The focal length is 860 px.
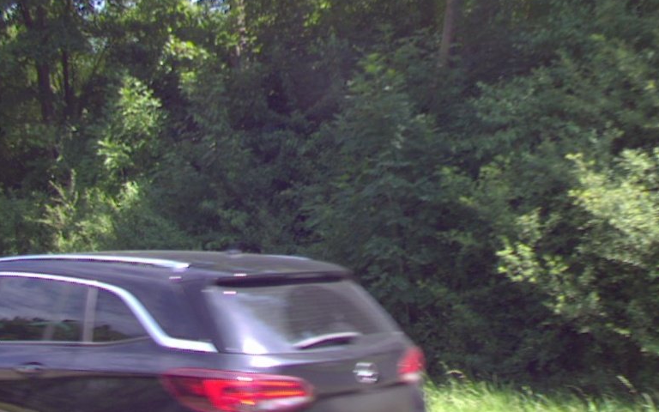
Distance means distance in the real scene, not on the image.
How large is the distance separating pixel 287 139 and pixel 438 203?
574 cm

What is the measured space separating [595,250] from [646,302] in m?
0.65

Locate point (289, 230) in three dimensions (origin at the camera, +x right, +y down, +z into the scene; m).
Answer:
(-0.64, 0.37, 13.32)

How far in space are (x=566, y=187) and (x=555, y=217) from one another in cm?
36

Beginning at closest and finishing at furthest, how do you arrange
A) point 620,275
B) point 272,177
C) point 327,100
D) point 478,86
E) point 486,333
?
point 486,333, point 620,275, point 478,86, point 272,177, point 327,100

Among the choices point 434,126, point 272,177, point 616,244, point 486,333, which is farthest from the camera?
point 272,177

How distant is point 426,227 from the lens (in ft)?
33.7

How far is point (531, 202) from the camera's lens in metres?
8.74

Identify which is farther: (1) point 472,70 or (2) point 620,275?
(1) point 472,70

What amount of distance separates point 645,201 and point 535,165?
1375 mm

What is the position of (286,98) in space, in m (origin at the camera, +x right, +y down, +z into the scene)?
(-0.80, -1.88, 15.43)

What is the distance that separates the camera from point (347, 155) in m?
11.8

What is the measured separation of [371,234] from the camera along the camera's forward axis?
32.5ft

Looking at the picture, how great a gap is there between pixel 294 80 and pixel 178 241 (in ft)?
12.0

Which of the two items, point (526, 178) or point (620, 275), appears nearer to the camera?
point (620, 275)

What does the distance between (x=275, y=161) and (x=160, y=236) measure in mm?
2355

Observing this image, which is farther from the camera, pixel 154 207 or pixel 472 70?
pixel 154 207

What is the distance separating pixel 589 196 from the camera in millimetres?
8350

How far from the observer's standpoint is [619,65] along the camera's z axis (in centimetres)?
929

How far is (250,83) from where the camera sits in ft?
50.6

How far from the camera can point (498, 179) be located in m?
10.3

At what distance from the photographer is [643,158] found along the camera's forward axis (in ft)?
31.6

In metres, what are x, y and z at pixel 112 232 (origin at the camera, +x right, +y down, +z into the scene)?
(-3.86, 0.46, 14.96)
